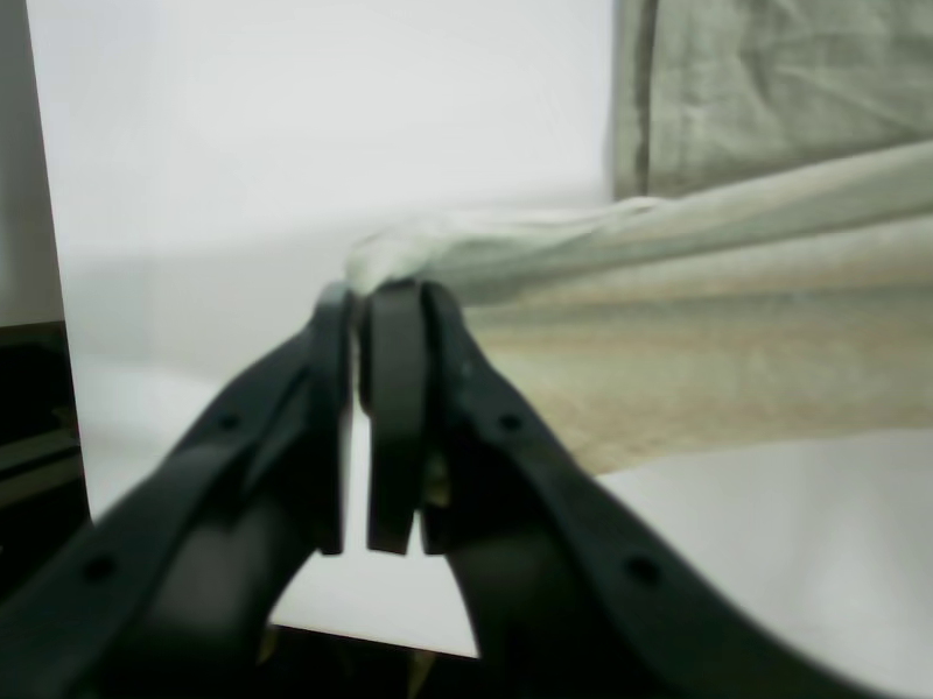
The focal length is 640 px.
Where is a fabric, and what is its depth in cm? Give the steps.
Position in the image: (748, 286)
Endpoints: (729, 185), (758, 442)
Span in the image = √((758 - 729)² + (442 - 185)²) = 259 px
True span ≈ 7.9 cm
Depth = focal length · true span / span in the image = 640 · 7.9 / 259 = 19.5 cm
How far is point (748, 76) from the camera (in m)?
0.188
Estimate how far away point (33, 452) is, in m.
1.126
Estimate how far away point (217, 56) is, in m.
0.255
